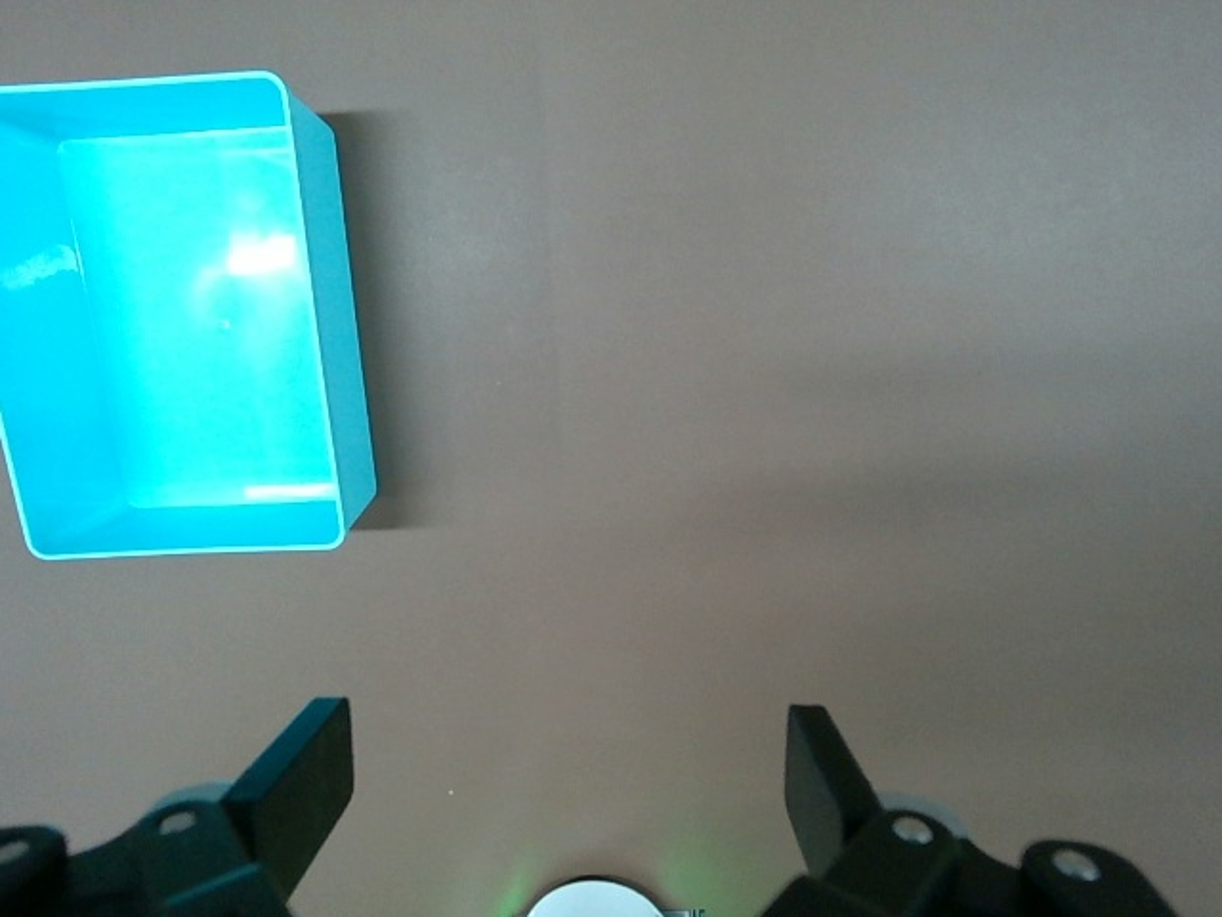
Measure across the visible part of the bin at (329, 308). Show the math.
True span ≈ 32.5 cm
Edges: (168, 76), (192, 553)
Apparent span = √((192 - 168)² + (553 - 76)²) = 478 px
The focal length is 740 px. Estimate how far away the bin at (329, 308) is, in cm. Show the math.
Depth = focal length × true span / apparent span = 740 × 32.5 / 478 = 50.3 cm
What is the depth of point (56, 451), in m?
0.579
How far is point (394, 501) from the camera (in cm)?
63.0
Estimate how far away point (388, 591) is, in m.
0.649
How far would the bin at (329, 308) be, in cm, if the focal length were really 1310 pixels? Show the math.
Depth = focal length × true span / apparent span = 1310 × 32.5 / 478 = 89.1 cm
